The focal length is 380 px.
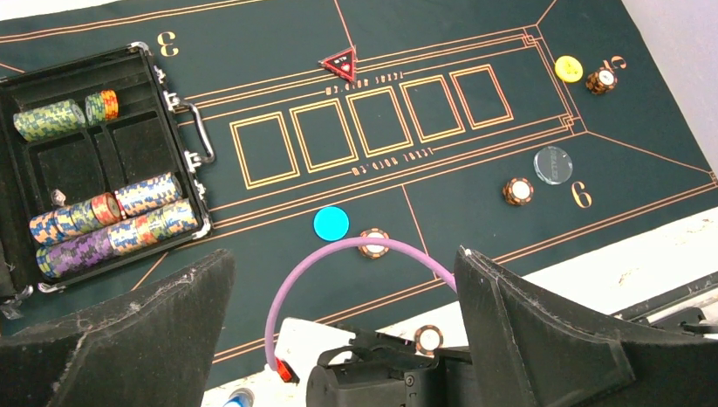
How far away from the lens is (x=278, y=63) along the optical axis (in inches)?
23.87

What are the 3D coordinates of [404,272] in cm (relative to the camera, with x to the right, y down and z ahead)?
(6.6, 9.9, 54.4)

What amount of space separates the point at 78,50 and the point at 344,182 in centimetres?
44.8

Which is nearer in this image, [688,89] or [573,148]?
[573,148]

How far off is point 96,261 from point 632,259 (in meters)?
0.77

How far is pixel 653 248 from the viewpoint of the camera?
0.60 metres

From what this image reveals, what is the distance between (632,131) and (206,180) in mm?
714

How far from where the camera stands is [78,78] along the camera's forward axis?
543 millimetres

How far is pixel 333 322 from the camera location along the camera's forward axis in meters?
0.52

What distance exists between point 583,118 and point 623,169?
11.0 centimetres

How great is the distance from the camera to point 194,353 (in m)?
0.11

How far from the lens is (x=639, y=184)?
62.7 centimetres

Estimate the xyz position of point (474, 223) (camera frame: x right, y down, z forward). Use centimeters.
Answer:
(17.6, 3.0, 57.5)

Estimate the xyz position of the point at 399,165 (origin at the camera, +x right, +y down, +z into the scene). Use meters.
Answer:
(0.062, -0.058, 0.585)

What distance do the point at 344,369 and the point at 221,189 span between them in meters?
0.35

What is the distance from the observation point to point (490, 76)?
647 mm

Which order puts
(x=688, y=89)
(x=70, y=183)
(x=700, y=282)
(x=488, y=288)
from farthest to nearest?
(x=688, y=89) > (x=700, y=282) > (x=70, y=183) > (x=488, y=288)

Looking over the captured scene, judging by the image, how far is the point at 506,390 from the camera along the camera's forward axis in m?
0.10

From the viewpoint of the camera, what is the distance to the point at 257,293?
0.51 m

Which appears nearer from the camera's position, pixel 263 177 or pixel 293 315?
pixel 293 315

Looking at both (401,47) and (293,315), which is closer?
(293,315)

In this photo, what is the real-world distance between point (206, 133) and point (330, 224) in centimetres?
22.9

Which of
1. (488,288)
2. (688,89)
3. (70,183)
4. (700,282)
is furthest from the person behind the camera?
(688,89)
